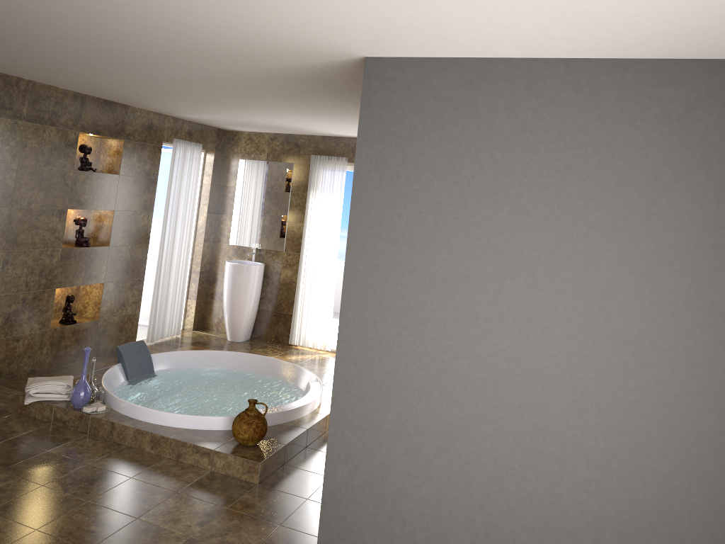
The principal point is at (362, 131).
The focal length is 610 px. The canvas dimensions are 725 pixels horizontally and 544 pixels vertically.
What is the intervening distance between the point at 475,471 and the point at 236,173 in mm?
5569

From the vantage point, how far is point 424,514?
2.75 meters

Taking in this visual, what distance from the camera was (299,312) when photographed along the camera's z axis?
7156 millimetres

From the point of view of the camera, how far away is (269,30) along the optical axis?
285cm

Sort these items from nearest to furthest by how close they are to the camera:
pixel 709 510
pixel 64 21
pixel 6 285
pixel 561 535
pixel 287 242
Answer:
1. pixel 709 510
2. pixel 561 535
3. pixel 64 21
4. pixel 6 285
5. pixel 287 242

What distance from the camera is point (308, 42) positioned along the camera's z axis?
300 centimetres

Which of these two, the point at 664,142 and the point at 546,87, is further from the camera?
the point at 546,87

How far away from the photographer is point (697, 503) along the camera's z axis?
240cm

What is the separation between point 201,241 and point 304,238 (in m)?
1.34

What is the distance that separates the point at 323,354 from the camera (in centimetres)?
693

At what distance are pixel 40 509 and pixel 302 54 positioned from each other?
108 inches

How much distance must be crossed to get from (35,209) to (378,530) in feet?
13.0

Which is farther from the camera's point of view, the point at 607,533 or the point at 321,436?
the point at 321,436

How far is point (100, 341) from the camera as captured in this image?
6.06 metres

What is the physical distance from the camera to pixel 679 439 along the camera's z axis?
245 centimetres

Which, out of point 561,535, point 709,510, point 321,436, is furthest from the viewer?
point 321,436

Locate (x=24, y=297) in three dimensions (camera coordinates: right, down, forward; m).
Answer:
(-2.88, 1.41, 5.21)

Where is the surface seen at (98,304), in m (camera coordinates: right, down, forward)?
(-2.61, 1.71, 6.04)

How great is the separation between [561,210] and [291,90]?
7.49 feet

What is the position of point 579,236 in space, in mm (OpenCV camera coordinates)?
(955, 462, 2692)

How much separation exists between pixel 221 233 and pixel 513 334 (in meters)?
5.59

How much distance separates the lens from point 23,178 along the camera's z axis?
5143 mm

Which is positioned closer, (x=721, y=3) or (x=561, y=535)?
(x=721, y=3)
